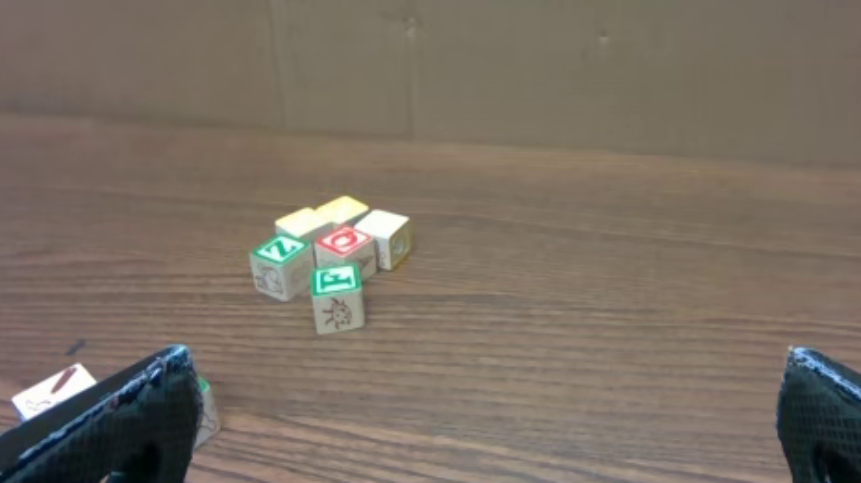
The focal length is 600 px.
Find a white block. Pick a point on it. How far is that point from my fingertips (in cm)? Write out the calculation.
Where the fingertips would meet: pixel (484, 381), depth ≈ 9.5 cm
White block: pixel (282, 258), depth ≈ 39.6 cm
Ahead = object depth − fingertip depth = 39.6 − 9.5 = 30.1 cm
Right of the fingertips ≈ -13.4 cm
Down from the fingertips ≈ 3.0 cm
Straight-line distance = √(ahead² + right² + down²) = √(30.1² + (-13.4)² + 3.0²) = 33.1 cm
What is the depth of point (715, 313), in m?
0.397
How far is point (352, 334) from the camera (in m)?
0.377
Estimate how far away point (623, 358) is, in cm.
35.9
